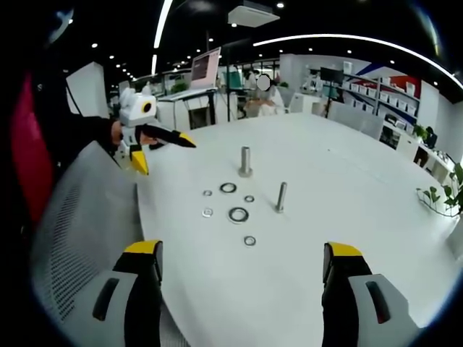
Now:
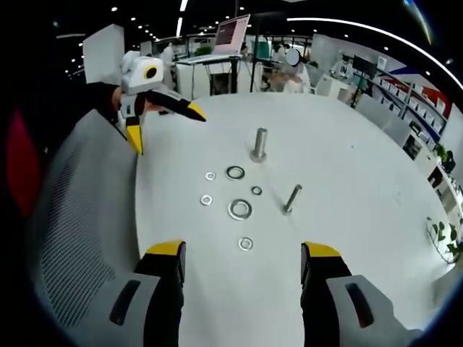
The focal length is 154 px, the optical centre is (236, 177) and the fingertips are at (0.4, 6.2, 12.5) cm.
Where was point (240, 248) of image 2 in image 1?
[245, 245]
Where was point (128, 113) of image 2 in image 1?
[131, 142]
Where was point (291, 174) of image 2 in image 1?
[278, 179]
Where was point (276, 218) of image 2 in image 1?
[271, 217]
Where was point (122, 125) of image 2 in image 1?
[126, 152]
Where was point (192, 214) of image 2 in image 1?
[198, 224]
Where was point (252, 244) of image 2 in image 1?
[254, 241]
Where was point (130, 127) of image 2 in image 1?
[135, 152]
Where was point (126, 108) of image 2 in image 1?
[129, 138]
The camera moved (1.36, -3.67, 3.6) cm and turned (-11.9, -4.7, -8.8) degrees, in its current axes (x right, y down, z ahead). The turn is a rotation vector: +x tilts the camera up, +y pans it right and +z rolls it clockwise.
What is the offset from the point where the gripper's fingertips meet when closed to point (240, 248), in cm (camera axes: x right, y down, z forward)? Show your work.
Match in image 1: (245, 245)
Lens distortion: small
Corrected for the turn = (245, 245) rotated by (11.9, 4.7, 8.8) degrees = (249, 211)
Disparity in y = 211 - 248 = -37 px
Pixels from centre = 211 - 177 = 34 px
Depth = (focal length * move down - pixels from centre * move ahead) / disparity = (154 * (-3.67) - 34 * 3.6) / (-37) = (-565.18 - 122.4) / (-37) = -687.58 / (-37) = 18.6 cm
Right of the camera ≈ 0.4 cm
Down from the camera ≈ 9.3 cm
From the fingertips = (right, down, depth) - fingertips = (0.4, 9.3, 18.6) - (0.4, 6.2, 12.5) = (0.0, 3.1, 6.1) cm
Would the fingertips close on that exact spot? no
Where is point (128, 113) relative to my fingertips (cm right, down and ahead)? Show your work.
Match in image 1: (131, 142)
Lens distortion: too large to triangulate
Depth by eye ≈ 18.5 cm
Right of the camera ≈ -17.4 cm
Down from the camera ≈ -10.1 cm
From the fingertips = (right, down, depth) - fingertips = (-17.4, -10.1, 18.5) - (0.4, 6.2, 12.5) = (-17.8, -16.3, 6.0) cm
Would the fingertips close on that exact spot? no
